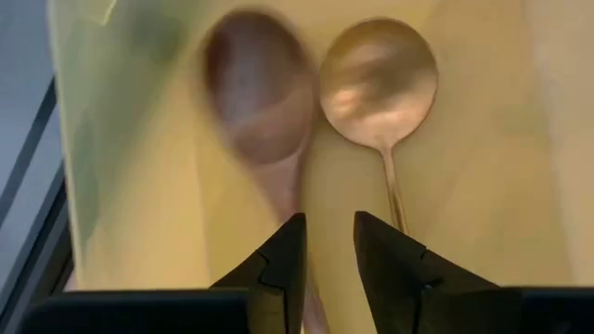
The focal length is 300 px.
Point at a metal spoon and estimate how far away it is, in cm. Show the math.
Position in the image: (380, 75)
Edges: (322, 107), (415, 128)
Apparent size = sqrt((415 - 322)^2 + (128 - 107)^2) = 95 px
Actual size ≈ 4.2 cm
Depth = focal length * actual size / apparent size = 300 * 4.2 / 95 = 13.3 cm
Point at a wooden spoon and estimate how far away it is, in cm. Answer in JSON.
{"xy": [260, 102], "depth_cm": 13.2}
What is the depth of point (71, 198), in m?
0.173
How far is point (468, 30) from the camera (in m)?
0.135
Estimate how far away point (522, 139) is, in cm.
13.0
